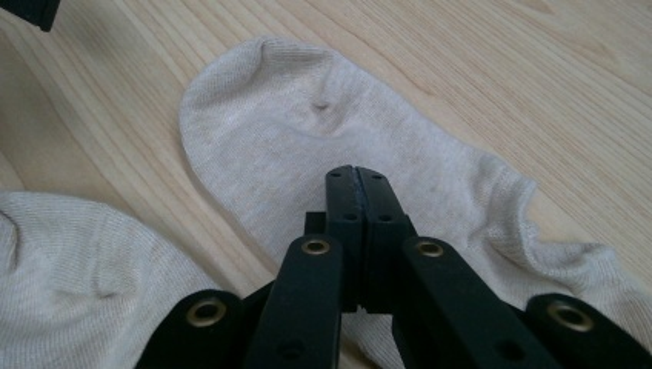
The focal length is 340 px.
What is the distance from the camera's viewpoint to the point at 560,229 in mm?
120

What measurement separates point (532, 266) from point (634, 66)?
0.421ft

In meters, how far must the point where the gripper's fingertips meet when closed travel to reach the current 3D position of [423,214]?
0.026

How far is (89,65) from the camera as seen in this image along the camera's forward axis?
12.8cm

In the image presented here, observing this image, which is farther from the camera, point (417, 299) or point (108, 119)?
point (108, 119)

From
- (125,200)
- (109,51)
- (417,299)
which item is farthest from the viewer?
(109,51)

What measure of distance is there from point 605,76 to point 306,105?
0.471 feet

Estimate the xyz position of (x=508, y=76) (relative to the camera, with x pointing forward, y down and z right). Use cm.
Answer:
(15.0, -4.9, 8.2)

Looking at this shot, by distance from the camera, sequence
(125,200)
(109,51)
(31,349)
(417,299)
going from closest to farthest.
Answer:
(417,299) < (31,349) < (125,200) < (109,51)

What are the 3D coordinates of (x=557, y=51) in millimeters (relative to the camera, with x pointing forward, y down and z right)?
(160, -64, 112)

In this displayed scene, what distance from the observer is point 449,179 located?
12.4 centimetres

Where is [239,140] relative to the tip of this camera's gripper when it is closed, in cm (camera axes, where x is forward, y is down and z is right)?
(0.8, -2.2, -4.0)

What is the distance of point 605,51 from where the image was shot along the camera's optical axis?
0.165m

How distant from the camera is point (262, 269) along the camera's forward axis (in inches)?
4.06

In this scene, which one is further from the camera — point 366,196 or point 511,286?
point 511,286

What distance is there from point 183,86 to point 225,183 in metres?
0.045

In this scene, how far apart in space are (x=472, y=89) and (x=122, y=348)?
0.155 m

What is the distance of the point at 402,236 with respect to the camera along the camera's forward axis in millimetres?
74

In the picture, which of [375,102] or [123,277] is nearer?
[123,277]

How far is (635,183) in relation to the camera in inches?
5.22

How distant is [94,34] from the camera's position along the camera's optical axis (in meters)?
0.134

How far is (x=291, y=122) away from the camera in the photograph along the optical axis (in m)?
0.126

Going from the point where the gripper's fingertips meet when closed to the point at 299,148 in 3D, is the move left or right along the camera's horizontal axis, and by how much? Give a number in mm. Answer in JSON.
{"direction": "left", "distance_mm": 18}

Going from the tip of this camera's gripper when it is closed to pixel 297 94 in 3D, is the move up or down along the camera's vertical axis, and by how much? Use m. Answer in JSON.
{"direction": "up", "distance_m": 0.042}

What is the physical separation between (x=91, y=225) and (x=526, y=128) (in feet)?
0.538

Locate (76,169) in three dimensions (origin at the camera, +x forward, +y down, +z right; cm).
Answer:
(11.0, -0.5, -8.3)

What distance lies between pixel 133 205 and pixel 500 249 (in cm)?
12.3
